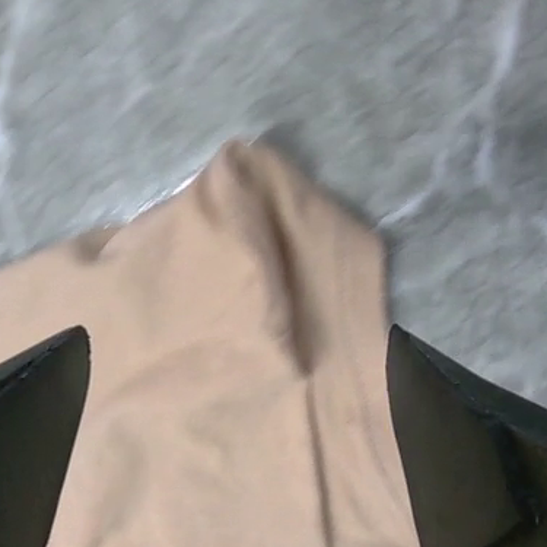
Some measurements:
In gripper-forward terms, how far away is the tan cloth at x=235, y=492 from the tips? Tell me briefly.

Roughly 1.5 cm.

